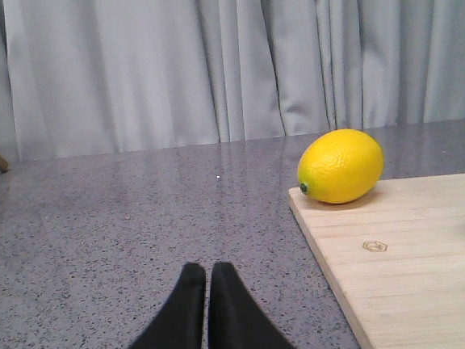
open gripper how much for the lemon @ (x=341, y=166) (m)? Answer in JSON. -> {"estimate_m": 0.076}
